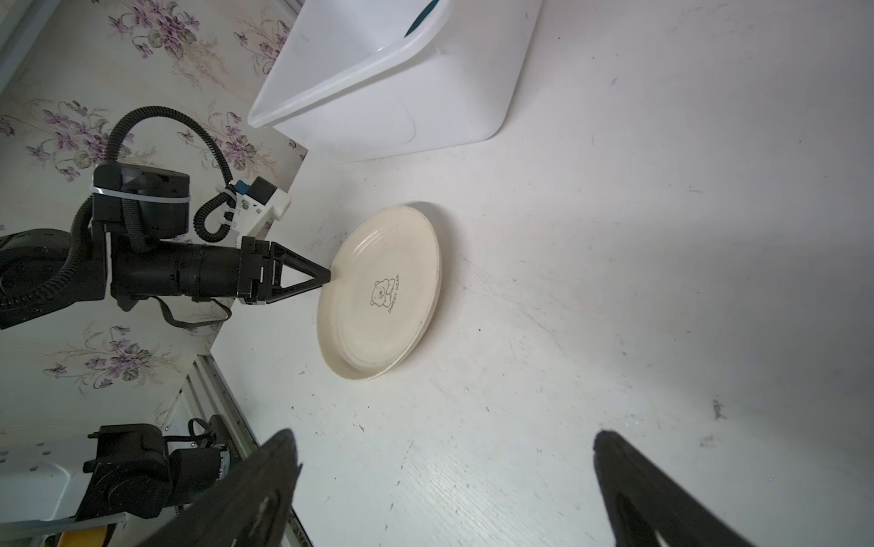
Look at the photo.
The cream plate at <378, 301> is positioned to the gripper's left.
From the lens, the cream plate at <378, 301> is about 14.8 inches away.
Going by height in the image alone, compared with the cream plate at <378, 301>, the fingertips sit lower.
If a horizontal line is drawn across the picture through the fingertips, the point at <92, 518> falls below it.
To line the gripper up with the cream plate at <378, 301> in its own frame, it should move 3.1 inches left and 4.3 inches down.
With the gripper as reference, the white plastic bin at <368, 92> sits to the left.
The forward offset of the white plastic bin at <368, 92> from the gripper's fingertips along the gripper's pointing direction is 12.3 inches.
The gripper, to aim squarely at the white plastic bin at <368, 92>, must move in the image up.
